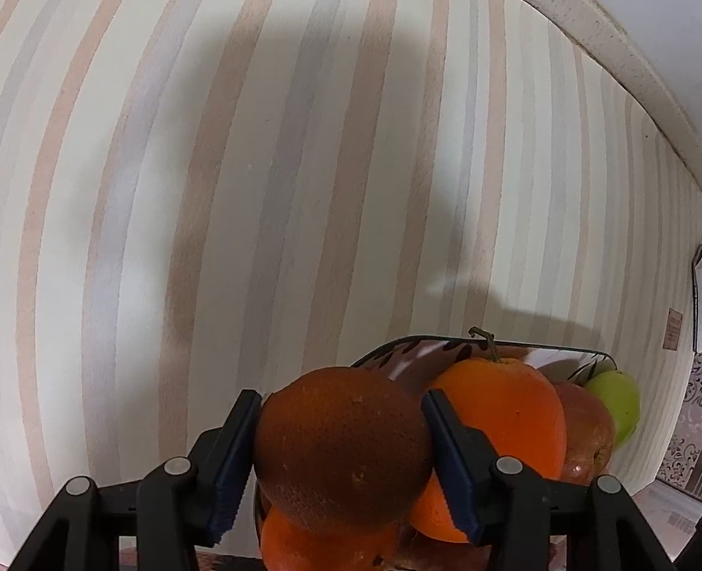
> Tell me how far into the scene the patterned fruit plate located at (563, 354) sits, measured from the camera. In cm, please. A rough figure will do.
Depth: 18 centimeters.
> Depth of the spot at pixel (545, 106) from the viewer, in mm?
Around 194 millimeters.
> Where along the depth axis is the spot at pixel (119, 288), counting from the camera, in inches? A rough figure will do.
5 inches.
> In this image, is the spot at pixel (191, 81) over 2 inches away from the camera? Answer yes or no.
yes
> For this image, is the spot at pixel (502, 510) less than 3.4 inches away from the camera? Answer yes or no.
yes
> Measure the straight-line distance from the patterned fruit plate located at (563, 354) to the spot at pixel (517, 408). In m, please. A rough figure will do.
Close to 0.09 meters.
